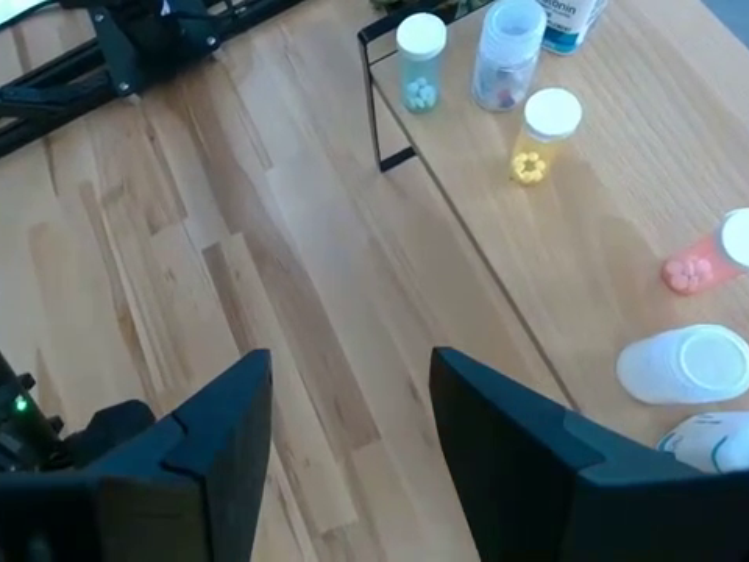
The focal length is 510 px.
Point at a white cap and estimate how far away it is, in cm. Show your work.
Position in the image: (423, 28)
Opposite edges: (397, 36), (445, 36)
Size in pixels = 445 - 397 = 48 px
Physical size ≈ 2.6 cm
Depth = focal length · physical size / size in pixels = 510 · 2.6 / 48 = 27.6 cm
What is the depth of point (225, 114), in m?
0.535
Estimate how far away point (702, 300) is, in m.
0.270
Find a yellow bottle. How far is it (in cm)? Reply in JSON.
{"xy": [553, 111], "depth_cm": 24.8}
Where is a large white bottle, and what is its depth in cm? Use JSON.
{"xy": [726, 442], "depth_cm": 20.3}
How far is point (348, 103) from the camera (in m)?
0.510
